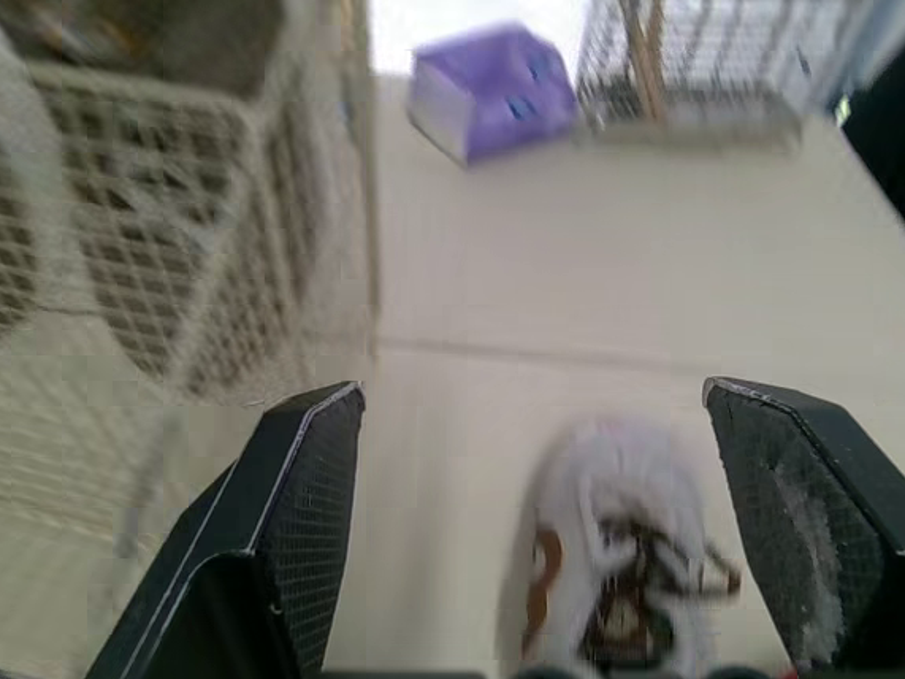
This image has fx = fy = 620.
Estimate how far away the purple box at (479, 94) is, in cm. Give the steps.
True size ≈ 14.1 cm
Edges: (411, 116), (564, 68)
Size in pixels = √((564 - 411)² + (116 - 68)²) = 160 px
Depth = focal length · true size / size in pixels = 620 · 14.1 / 160 = 54.6 cm
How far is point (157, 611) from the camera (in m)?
0.06
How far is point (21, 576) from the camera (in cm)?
26.9
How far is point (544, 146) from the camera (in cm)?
55.6
